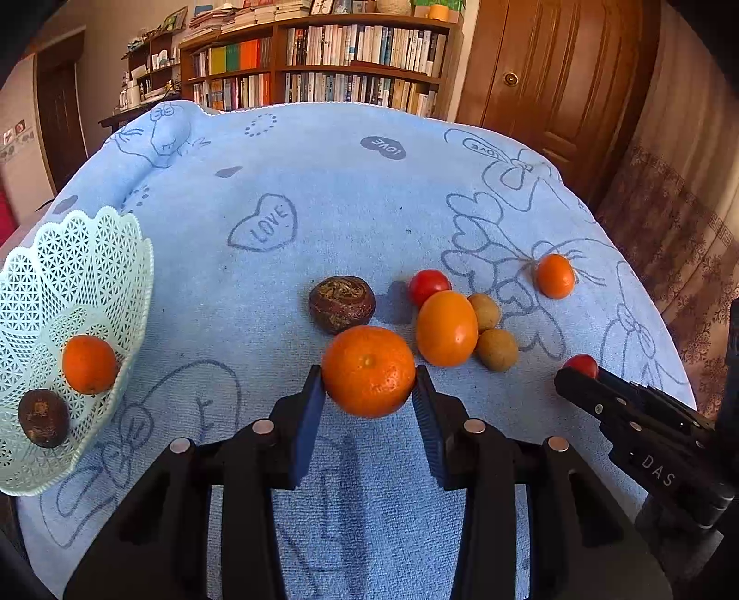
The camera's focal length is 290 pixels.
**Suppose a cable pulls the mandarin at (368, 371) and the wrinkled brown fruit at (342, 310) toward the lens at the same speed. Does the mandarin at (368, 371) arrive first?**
yes

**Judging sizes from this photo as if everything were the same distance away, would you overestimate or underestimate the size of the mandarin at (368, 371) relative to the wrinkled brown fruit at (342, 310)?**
overestimate

